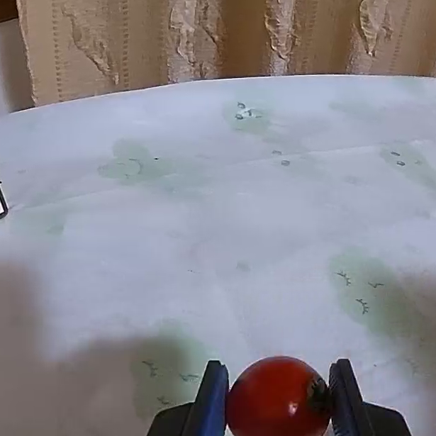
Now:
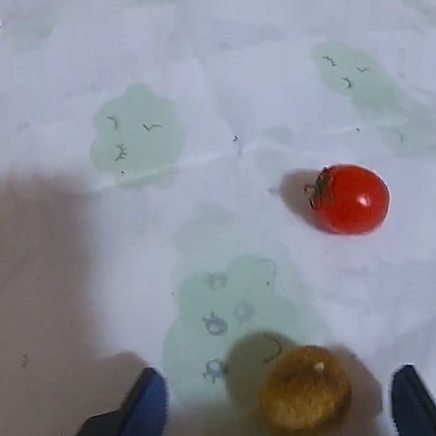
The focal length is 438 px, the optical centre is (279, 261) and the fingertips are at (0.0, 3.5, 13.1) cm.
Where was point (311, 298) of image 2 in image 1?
out of view
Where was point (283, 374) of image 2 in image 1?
out of view
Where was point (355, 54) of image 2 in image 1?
[367, 264]
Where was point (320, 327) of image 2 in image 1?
out of view
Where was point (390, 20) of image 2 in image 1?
[397, 207]
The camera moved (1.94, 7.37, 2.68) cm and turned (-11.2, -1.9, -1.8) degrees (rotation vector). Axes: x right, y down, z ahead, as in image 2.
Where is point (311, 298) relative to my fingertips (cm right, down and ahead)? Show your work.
Match in image 1: out of view, so can't triangulate
Estimated depth: about 14.6 cm
Right of the camera = (x - centre x) * depth / focal length = (311 - 279) * 14.6 / 438 = 1.1 cm
Down from the camera = (y - centre y) * depth / focal length = (298 - 261) * 14.6 / 438 = 1.2 cm
From the fingertips = (right, down, depth) - fingertips = (1.1, 1.2, 14.6) - (0.0, 3.5, 13.1) = (1.1, -2.3, 1.5) cm
Between the fingers? no
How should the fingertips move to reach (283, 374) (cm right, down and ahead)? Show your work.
Match in image 1: out of view, so can't triangulate
Estimated depth: about 11.1 cm
Right of the camera = (x - centre x) * depth / focal length = (283 - 279) * 11.1 / 438 = 0.1 cm
Down from the camera = (y - centre y) * depth / focal length = (374 - 261) * 11.1 / 438 = 2.9 cm
From the fingertips = (right, down, depth) - fingertips = (0.1, 2.9, 11.1) - (0.0, 3.5, 13.1) = (0.1, -0.6, -2.0) cm
Between the fingers? maybe
